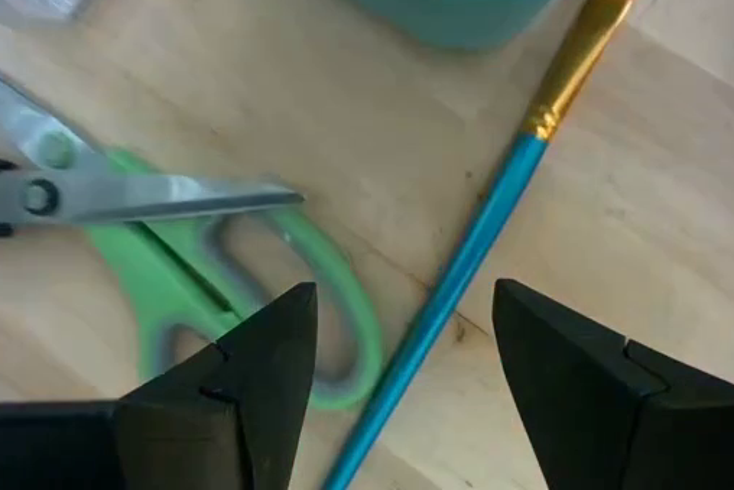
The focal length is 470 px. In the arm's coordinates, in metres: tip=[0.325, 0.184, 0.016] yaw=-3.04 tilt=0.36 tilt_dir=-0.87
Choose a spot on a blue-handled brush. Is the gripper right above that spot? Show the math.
Blue-handled brush: pixel (490, 230)
Spot straight below the gripper: (425, 286)
Error right in the image: about 0.018 m
Error up in the image: about 0.016 m
Image right, in the arm's axes = (cos(yaw), sin(yaw)) = (cos(-3.04), sin(-3.04)) = (-0.995, -0.101)
Image up, in the arm's axes = (-sin(yaw), cos(yaw)) = (0.101, -0.995)
Move = error right * image right + error up * image up = 0.018 * (-0.995, -0.101) + 0.016 * (0.101, -0.995) = (-0.016, -0.018) m
New position = tip + move = (0.325, 0.184) + (-0.016, -0.018) = (0.309, 0.166) m
Distance to move = sqrt((-0.016)^2 + (-0.018)^2) = 0.024 m
Lined up (within 0.02 m)? 0.024 >= 0.02, so no
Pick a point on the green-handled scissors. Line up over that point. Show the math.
Green-handled scissors: pixel (176, 278)
Spot straight below the gripper: (425, 286)
Error right in the image: about -0.070 m
Error up in the image: about 0.001 m
Image right, in the arm's axes = (cos(yaw), sin(yaw)) = (cos(-3.04), sin(-3.04)) = (-0.995, -0.101)
Image up, in the arm's axes = (-sin(yaw), cos(yaw)) = (0.101, -0.995)
Move = error right * image right + error up * image up = -0.070 * (-0.995, -0.101) + 0.001 * (0.101, -0.995) = (0.070, 0.006) m
New position = tip + move = (0.325, 0.184) + (0.070, 0.006) = (0.395, 0.190) m
Distance to move = sqrt(0.070^2 + 0.006^2) = 0.070 m
Already lined up (within 0.02 m)? 0.070 >= 0.02, so no
